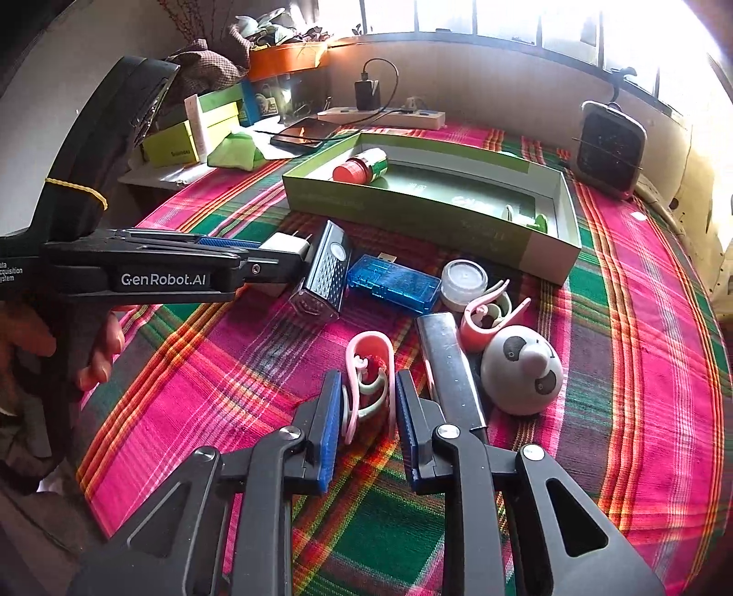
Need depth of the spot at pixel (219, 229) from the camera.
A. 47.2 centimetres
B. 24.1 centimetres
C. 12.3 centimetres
B
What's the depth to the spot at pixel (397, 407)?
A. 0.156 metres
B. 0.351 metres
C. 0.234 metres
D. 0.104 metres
D
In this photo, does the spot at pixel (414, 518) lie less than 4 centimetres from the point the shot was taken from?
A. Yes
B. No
B
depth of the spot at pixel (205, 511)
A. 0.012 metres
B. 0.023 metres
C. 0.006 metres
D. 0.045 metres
D
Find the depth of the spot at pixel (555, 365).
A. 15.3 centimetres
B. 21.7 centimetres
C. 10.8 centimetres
C
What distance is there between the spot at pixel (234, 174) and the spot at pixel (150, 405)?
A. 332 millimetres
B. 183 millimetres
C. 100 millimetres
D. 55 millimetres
A
